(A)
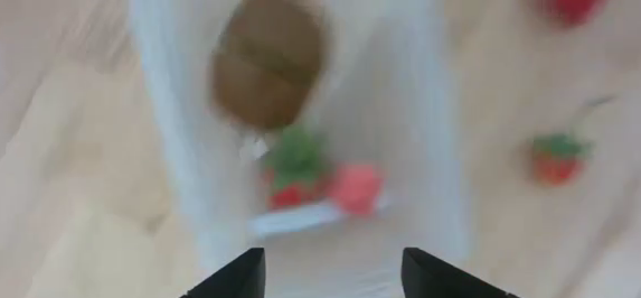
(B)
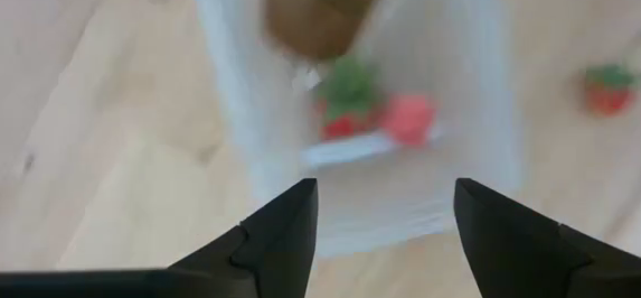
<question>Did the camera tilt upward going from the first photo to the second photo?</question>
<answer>No</answer>
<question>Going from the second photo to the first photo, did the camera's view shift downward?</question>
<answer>No</answer>
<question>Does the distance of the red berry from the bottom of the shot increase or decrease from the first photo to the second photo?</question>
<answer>Increase</answer>
